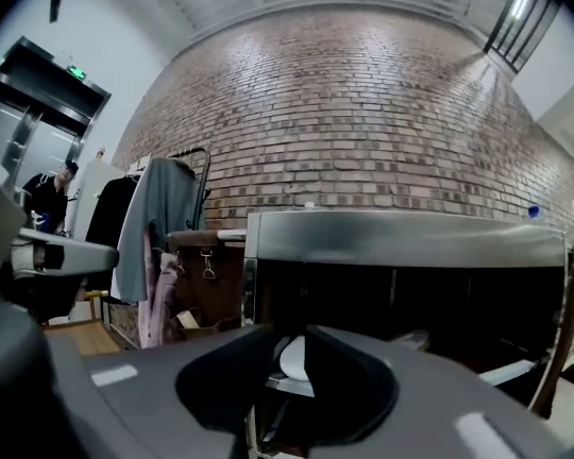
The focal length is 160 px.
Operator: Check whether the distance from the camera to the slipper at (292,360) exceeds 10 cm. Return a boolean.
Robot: true
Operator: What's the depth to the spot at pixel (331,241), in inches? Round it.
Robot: It's roughly 8 in from the lens.
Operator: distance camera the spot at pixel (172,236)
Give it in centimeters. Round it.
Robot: Roughly 33 cm from the viewpoint.
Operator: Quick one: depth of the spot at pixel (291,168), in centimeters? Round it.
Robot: About 79 cm from the camera.
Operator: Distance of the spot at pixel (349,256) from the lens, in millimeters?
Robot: Around 205 mm.
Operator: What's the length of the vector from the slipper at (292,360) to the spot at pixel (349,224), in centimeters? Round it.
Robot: That's roughly 30 cm.
